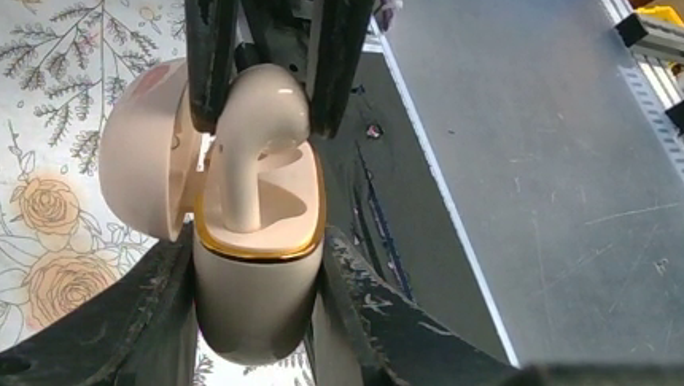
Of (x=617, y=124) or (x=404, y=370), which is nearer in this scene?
(x=404, y=370)

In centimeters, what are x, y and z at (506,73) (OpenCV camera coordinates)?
(13.4, -9.9, 57.7)

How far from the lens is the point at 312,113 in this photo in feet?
0.356

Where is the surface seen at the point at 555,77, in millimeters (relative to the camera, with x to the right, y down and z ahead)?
(188, -104, 628)

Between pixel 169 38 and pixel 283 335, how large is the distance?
293 mm

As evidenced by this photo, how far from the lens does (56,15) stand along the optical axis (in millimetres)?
335

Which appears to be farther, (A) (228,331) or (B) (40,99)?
(B) (40,99)

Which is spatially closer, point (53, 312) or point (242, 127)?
point (242, 127)

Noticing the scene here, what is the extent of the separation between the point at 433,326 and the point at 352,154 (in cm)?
32.5

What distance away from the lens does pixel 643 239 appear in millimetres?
578

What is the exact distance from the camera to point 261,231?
0.110 metres

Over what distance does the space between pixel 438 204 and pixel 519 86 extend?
0.622ft

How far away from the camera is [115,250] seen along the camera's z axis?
0.974ft

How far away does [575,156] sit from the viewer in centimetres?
57.6

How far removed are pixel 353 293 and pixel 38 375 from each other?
0.049 m

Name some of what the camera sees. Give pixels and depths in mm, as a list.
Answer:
- open case (263, 323): 114 mm

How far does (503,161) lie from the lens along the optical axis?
1.676 feet

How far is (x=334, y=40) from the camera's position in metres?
0.102
